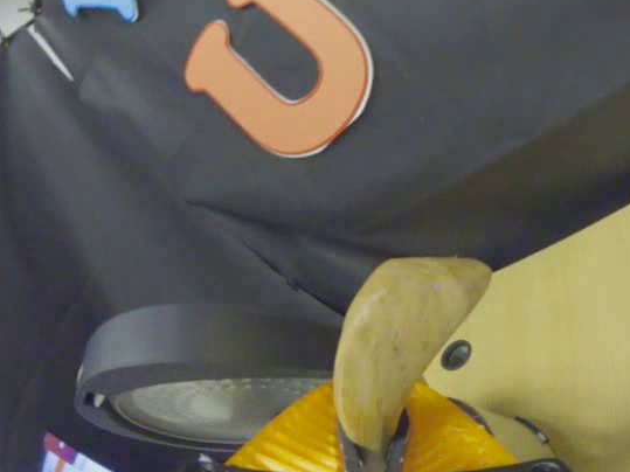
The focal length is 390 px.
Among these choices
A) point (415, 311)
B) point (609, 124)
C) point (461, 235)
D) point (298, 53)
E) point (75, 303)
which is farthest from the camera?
point (75, 303)

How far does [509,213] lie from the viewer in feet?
1.744

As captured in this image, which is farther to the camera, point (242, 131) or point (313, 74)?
point (242, 131)

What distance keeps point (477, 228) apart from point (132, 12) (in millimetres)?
763

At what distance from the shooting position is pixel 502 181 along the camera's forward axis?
1.610 feet

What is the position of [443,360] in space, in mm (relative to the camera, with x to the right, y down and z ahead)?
(195, 220, 544)

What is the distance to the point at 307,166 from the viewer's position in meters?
0.638

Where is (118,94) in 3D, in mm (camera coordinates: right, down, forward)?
(-439, -346, 711)

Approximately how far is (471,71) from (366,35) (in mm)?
140

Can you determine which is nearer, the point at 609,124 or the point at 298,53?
the point at 609,124

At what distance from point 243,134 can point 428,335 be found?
626 millimetres

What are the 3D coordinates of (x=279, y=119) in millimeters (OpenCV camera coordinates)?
(-59, -210, 588)

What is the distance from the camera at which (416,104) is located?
1.518 feet

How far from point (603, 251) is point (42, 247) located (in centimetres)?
109.6

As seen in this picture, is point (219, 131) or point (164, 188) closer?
point (219, 131)

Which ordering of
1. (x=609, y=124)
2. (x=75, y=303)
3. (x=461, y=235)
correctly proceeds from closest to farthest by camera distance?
(x=609, y=124), (x=461, y=235), (x=75, y=303)

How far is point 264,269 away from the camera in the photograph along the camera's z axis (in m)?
0.926

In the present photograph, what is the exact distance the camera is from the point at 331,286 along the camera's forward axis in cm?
90.0

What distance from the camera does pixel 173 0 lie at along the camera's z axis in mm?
488

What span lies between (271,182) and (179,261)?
1.044 feet

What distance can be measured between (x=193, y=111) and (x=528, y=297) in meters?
0.669

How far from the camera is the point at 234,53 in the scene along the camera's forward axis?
0.524 m

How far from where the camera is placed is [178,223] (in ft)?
2.849
